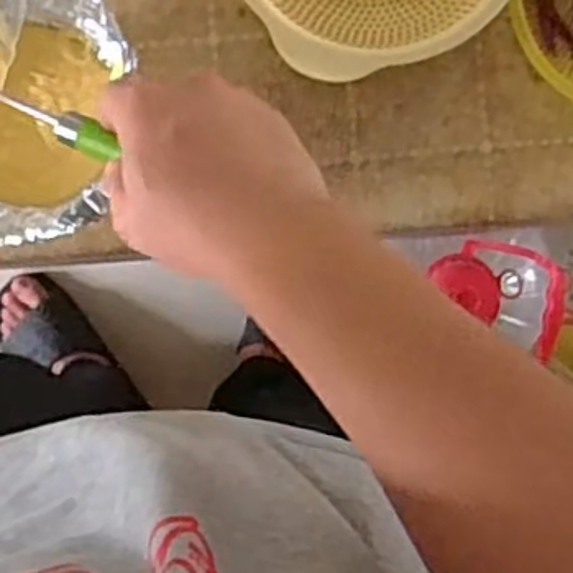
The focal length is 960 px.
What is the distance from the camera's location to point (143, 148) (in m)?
0.406

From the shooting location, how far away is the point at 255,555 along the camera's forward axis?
354mm

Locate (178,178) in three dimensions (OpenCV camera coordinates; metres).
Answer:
(-0.044, -0.045, 0.397)

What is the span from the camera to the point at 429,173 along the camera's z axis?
0.729 meters

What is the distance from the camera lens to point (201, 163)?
39.8 cm

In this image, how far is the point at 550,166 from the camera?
28.57 inches

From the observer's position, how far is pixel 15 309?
123.5 centimetres

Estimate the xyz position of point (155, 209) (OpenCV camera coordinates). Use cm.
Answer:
(-5.4, -3.2, 40.1)

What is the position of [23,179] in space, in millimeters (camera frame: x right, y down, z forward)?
(-195, -80, 721)

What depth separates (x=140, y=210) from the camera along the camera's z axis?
409 mm

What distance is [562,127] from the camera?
28.66 inches

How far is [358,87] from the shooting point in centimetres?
73.1
